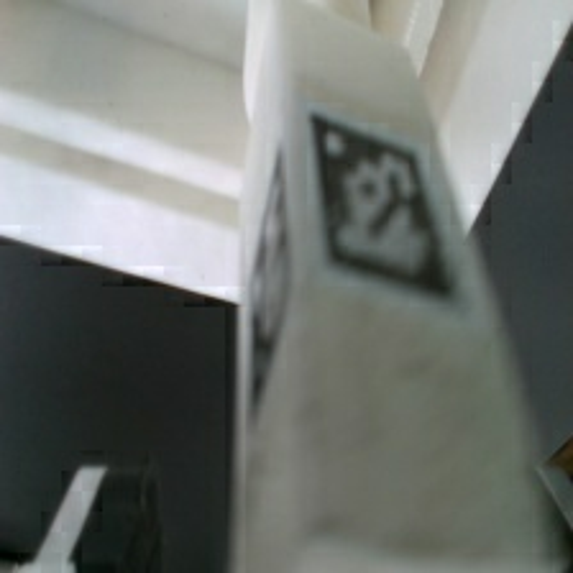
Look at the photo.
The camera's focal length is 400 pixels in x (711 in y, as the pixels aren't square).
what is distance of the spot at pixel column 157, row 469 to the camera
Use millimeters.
I'd say 259 millimeters.
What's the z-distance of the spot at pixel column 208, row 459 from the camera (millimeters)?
253 millimeters from the camera.
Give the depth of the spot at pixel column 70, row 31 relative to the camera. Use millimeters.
About 121 millimeters.
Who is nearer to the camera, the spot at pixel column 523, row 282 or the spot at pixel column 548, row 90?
Should be the spot at pixel column 548, row 90.
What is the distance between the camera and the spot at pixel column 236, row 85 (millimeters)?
About 132 millimeters from the camera.
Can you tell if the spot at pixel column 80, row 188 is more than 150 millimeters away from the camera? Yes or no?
No.
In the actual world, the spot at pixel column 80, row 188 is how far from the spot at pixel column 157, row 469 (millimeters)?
I get 166 millimeters.
